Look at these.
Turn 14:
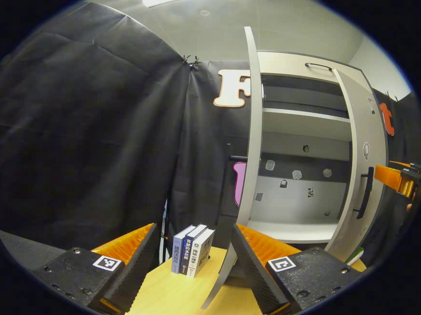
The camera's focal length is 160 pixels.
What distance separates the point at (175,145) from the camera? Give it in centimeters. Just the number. 77
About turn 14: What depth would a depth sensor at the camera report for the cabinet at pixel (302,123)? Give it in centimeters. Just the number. 47
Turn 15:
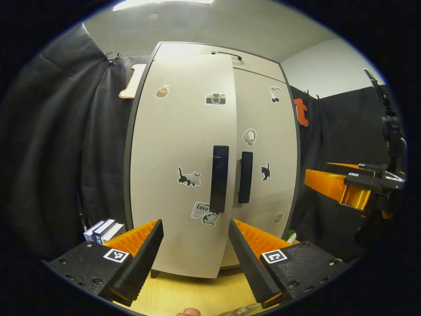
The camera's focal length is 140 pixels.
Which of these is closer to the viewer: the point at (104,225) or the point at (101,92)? point at (104,225)
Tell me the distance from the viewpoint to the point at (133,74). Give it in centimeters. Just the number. 60
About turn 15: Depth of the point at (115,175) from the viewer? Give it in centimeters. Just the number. 60
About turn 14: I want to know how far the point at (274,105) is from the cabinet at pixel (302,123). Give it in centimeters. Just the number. 24
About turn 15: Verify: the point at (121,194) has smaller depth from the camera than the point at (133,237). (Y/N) N
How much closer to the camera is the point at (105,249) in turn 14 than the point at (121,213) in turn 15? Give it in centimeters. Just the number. 52
